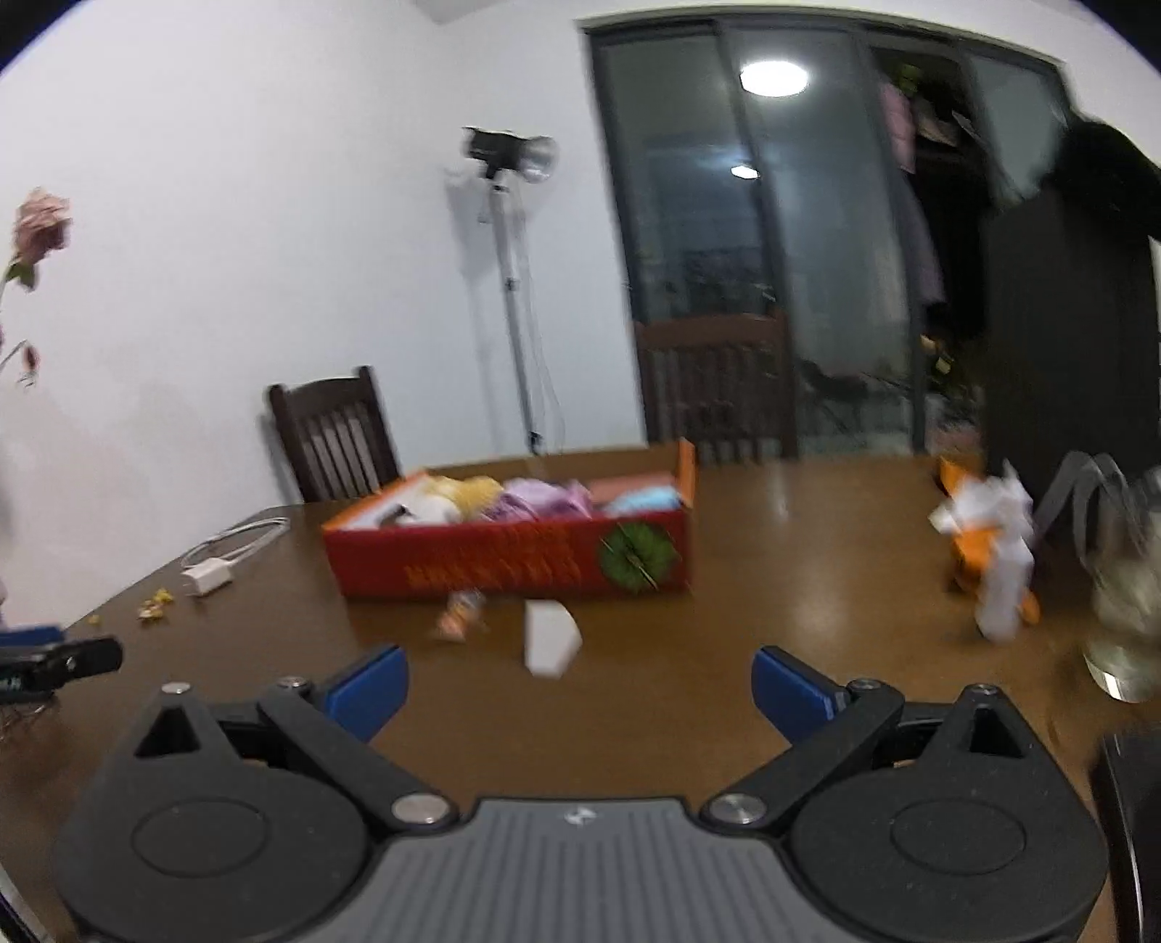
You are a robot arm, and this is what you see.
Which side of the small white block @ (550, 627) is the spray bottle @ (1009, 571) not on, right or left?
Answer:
left
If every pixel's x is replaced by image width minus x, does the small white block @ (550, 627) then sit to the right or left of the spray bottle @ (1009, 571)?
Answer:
right
